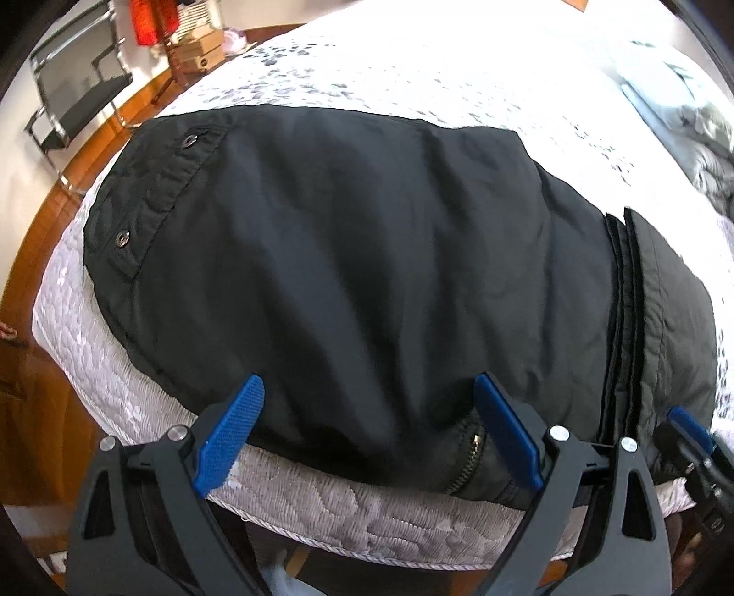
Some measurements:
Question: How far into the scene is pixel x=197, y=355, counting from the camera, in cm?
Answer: 11.5 centimetres

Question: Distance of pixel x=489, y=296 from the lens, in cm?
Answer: 12.6 centimetres

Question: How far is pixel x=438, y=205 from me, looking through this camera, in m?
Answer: 0.139 metres

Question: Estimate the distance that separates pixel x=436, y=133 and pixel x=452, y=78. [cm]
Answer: 28.2 centimetres

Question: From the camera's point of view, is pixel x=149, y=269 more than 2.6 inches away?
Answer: yes

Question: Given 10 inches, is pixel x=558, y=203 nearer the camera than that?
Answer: yes

